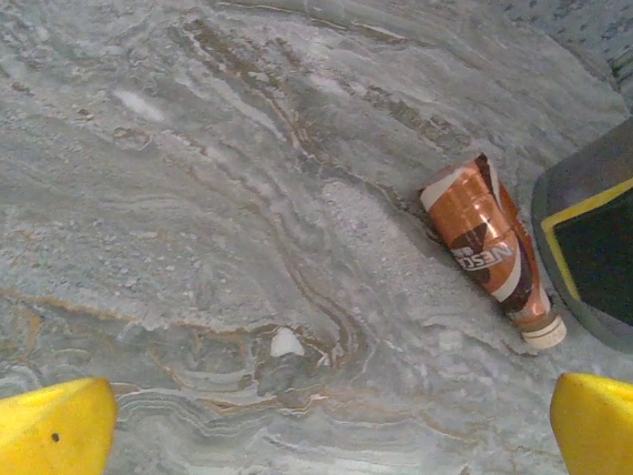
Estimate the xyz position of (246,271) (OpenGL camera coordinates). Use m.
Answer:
(-0.043, -0.021, -0.273)

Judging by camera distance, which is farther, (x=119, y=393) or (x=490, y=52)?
(x=490, y=52)

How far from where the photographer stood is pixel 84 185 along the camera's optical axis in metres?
0.249

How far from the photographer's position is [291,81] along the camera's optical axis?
35.0cm

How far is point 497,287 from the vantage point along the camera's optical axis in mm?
333

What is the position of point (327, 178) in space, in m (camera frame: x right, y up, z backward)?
(0.009, 0.045, -0.330)

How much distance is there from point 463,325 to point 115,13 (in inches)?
13.37

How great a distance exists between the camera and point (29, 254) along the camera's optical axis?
224 mm

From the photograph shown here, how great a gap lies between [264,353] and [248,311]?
27mm

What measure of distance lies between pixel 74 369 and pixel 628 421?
0.741 feet

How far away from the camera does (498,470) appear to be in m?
0.300

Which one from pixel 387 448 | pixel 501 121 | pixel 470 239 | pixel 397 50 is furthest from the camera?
pixel 501 121

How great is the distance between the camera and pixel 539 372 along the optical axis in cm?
35.3

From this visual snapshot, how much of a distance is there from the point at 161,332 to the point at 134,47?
7.69 inches

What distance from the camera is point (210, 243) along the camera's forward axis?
0.883 feet

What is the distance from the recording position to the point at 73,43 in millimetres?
278

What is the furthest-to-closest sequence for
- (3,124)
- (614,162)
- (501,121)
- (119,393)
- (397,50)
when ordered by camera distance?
(501,121) → (397,50) → (614,162) → (3,124) → (119,393)

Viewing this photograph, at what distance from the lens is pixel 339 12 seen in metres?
0.412

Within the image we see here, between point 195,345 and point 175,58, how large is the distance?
0.661ft

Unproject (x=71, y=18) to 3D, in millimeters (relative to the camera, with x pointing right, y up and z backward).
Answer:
(-160, 143, -284)

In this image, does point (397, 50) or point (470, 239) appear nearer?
point (470, 239)

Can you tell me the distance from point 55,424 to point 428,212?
11.68 inches

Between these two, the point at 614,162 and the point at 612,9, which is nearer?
the point at 614,162
